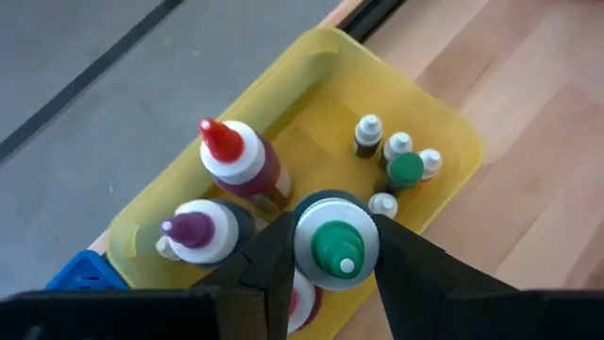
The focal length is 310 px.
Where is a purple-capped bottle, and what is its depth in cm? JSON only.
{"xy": [197, 231], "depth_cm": 12.1}
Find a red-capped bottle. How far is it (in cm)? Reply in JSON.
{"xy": [236, 155], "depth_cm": 13.4}
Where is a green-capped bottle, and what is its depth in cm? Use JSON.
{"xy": [336, 240], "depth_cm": 8.4}
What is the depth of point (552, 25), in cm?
24.7
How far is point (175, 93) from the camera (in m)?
1.22
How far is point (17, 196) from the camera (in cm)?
116.0
